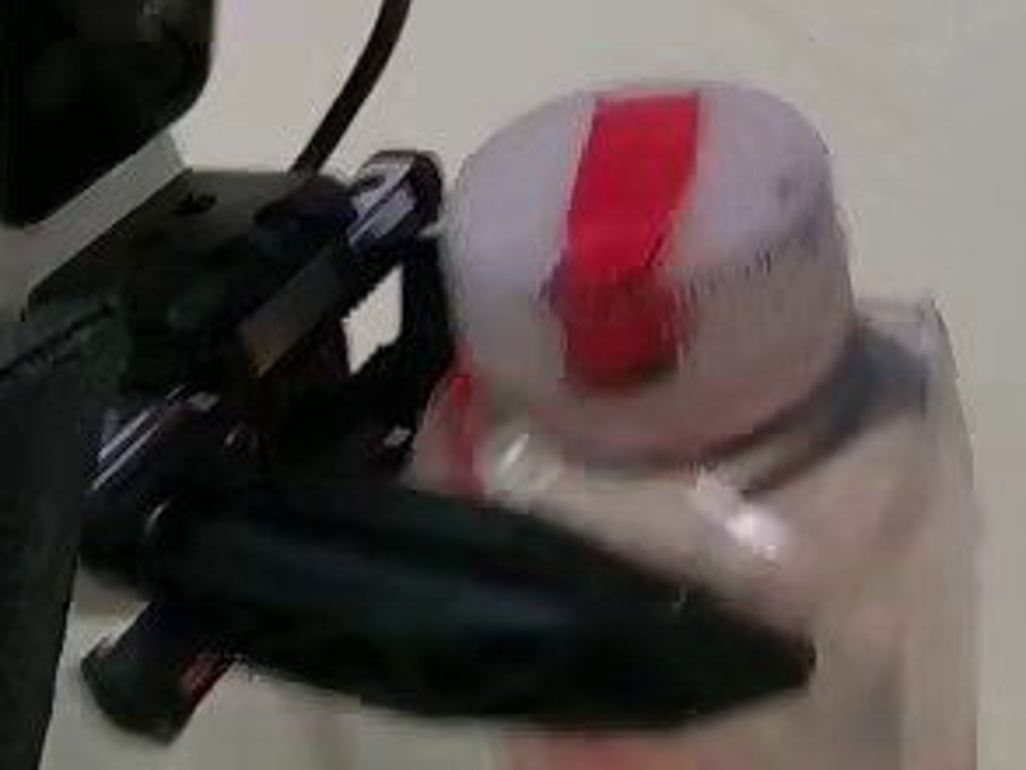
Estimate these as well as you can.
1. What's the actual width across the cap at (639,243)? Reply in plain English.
roughly 36 mm
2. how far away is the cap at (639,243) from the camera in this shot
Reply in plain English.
Roughly 117 mm from the viewpoint.
